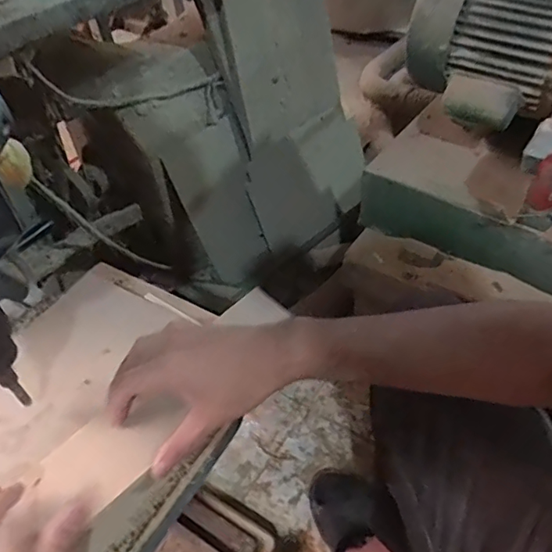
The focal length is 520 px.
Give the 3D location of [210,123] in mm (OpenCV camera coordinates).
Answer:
(-136, -323, 1130)

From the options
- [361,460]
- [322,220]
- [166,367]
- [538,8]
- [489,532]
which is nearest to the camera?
[166,367]

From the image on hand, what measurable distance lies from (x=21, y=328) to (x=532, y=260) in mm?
652

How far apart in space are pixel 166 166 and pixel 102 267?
1.754 ft

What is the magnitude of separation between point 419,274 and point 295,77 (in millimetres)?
599

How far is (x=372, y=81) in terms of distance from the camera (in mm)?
1688

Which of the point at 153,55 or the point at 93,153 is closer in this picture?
the point at 153,55

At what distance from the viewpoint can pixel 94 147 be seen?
1127 millimetres

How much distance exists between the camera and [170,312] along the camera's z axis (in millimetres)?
526

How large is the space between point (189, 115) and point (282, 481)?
0.746m

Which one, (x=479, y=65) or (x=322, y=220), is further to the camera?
(x=322, y=220)

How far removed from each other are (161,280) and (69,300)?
0.677m

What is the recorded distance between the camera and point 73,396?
1.546 feet

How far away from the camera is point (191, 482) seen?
17.28 inches

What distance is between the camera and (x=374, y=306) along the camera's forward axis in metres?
0.906

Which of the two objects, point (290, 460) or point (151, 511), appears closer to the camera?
point (151, 511)

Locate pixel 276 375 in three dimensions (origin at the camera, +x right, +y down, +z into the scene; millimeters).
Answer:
(1, 73, 381)

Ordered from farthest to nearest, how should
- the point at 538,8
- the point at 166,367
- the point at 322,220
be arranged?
1. the point at 322,220
2. the point at 538,8
3. the point at 166,367

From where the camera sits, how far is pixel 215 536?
84.8cm

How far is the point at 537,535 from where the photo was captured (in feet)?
1.349

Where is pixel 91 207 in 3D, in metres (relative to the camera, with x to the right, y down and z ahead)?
(-0.368, -0.136, 1.082)

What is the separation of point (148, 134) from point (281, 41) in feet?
1.175

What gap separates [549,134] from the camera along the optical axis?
0.597m
